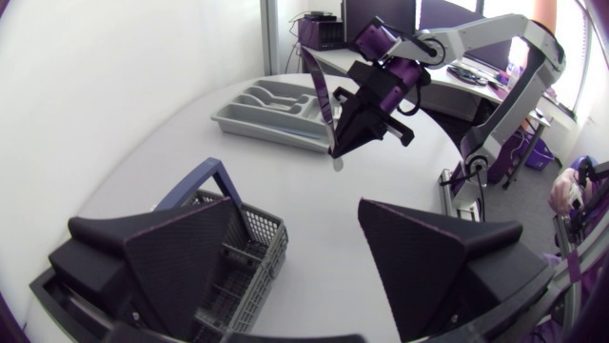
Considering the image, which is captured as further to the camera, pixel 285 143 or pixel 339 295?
pixel 285 143

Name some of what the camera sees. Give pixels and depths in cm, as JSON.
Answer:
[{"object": "organizer", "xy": [271, 112], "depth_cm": 59.8}, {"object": "basket", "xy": [242, 262], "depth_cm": 24.8}]

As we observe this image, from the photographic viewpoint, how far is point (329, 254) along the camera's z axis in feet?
1.115

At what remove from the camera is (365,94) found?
11.43 inches

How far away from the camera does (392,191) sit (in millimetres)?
436

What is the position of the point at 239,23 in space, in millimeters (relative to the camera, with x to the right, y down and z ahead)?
(-294, -692, 954)

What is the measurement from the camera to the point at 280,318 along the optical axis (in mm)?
258

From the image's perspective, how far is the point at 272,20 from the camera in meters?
0.788

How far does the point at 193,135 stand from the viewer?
610 millimetres

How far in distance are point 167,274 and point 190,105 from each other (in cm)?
83.7

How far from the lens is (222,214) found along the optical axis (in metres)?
0.094

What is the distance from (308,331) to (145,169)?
0.561m

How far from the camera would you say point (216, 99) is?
78.6 cm

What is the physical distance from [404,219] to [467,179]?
39.0 centimetres

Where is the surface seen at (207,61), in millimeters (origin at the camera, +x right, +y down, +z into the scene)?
(-390, -418, 841)

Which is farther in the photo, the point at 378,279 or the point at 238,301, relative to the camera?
the point at 378,279

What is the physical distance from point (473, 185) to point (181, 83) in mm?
964

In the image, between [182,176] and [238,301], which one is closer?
[238,301]
